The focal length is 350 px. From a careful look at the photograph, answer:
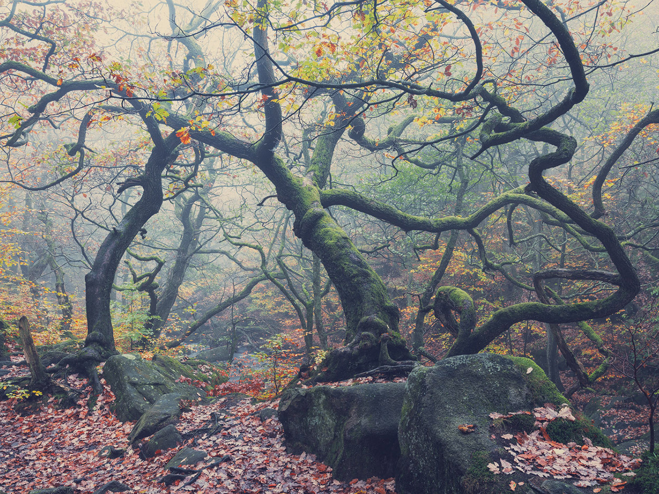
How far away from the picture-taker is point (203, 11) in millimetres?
14450

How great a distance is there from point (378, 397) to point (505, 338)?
8999 mm

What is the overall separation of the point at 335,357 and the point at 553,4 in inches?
383

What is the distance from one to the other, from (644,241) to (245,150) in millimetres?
12580

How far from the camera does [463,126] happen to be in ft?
31.0

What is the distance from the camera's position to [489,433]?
3.11m

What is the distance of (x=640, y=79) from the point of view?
16246 mm

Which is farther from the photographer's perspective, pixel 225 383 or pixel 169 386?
pixel 225 383

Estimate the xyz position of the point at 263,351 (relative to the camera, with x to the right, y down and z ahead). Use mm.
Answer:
(-2943, 4674, 15860)

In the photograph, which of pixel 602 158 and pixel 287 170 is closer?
pixel 287 170

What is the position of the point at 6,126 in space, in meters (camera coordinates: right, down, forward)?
(-12.25, -4.57, 13.71)

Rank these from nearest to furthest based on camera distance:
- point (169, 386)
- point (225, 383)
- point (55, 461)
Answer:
point (55, 461)
point (169, 386)
point (225, 383)

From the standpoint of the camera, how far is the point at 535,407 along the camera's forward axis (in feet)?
11.4

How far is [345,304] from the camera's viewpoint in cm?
660

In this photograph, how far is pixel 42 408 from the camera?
6.85 m

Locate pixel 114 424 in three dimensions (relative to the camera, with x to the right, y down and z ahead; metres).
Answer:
(-3.87, 3.19, 6.45)

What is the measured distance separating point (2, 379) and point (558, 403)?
32.8 feet

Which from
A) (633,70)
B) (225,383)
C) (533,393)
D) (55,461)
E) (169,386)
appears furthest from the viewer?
(633,70)

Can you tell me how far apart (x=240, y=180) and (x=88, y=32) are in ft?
32.8

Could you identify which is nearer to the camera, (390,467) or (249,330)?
(390,467)

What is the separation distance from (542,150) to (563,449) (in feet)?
47.4

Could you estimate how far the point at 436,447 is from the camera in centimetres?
311

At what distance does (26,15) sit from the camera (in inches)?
366
